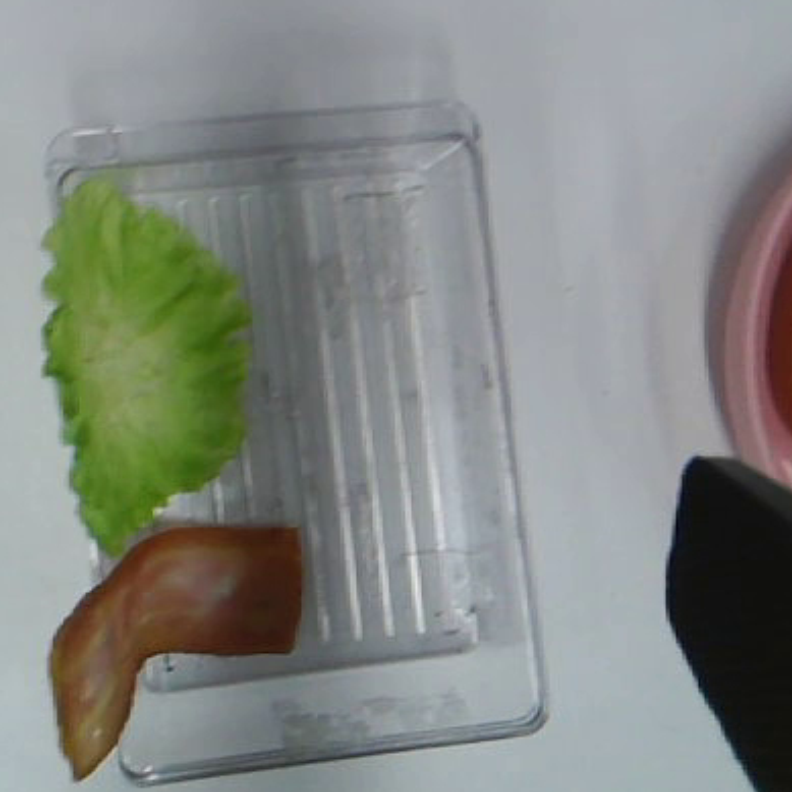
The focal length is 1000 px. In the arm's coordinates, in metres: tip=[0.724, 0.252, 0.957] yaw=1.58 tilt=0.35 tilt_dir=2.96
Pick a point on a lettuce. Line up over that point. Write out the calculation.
Lettuce: at (147, 351)
Spot straight below the gripper: (221, 350)
Gap right in the picture ≈ -0.025 m
Gap up in the picture ≈ -0.001 m
Picture right, in the arm's axes = (cos(yaw), sin(yaw)) = (cos(1.58), sin(1.58)) = (-0.009, 1.000)
Picture up, in the arm's axes = (-sin(yaw), cos(yaw)) = (-1.000, -0.009)
Move = gap right * picture right + gap up * picture up = -0.025 * (-0.009, 1.000) + (-0.001) * (-1.000, -0.009) = (0.001, -0.025) m
New position = tip + move = (0.724, 0.252) + (0.001, -0.025) = (0.725, 0.227) m
Distance to move = sqrt(0.001^2 + (-0.025)^2) = 0.025 m
Lined up before moving (within 0.02 m)? 0.025 >= 0.02, so no
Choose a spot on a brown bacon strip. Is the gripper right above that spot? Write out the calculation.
Brown bacon strip: at (200, 589)
Spot straight below the gripper: (221, 350)
Gap right in the picture ≈ -0.006 m
Gap up in the picture ≈ -0.081 m
Picture right, in the arm's axes = (cos(yaw), sin(yaw)) = (cos(1.58), sin(1.58)) = (-0.009, 1.000)
Picture up, in the arm's axes = (-sin(yaw), cos(yaw)) = (-1.000, -0.009)
Move = gap right * picture right + gap up * picture up = -0.006 * (-0.009, 1.000) + (-0.081) * (-1.000, -0.009) = (0.081, -0.005) m
New position = tip + move = (0.724, 0.252) + (0.081, -0.005) = (0.805, 0.247) m
Distance to move = sqrt(0.081^2 + (-0.005)^2) = 0.081 m
Lined up (within 0.02 m)? 0.081 >= 0.02, so no
